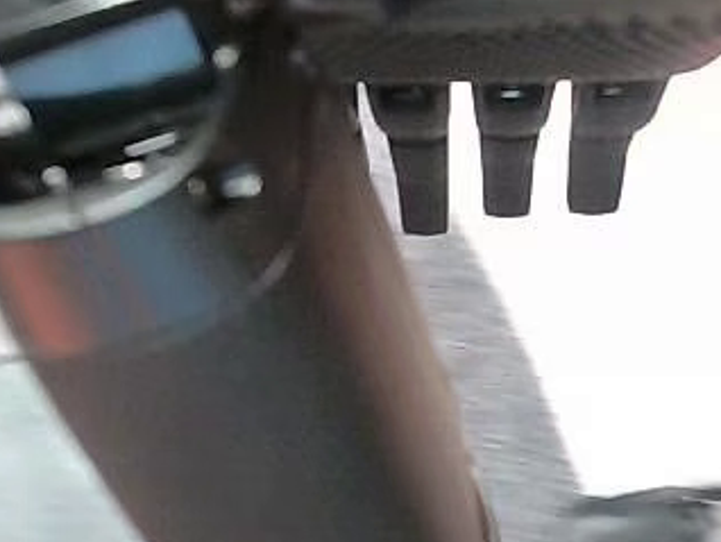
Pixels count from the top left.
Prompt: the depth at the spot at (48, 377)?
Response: 68 millimeters, roughly.

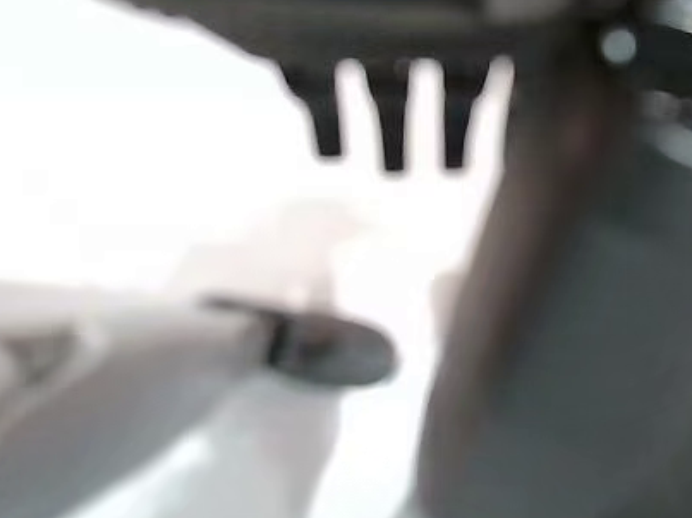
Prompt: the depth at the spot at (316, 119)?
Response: 174 millimeters, roughly.

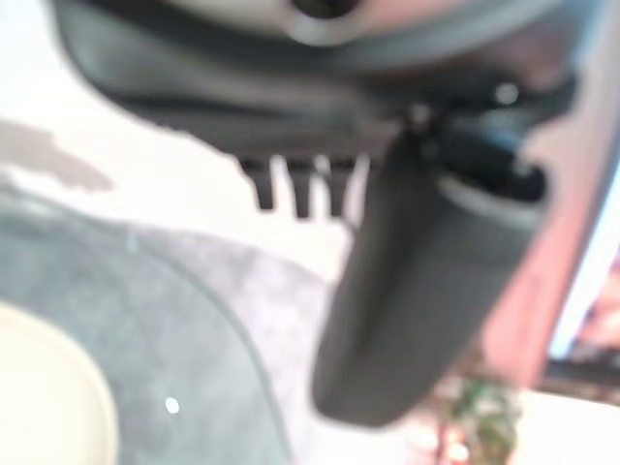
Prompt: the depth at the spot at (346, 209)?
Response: 185 millimeters, roughly.

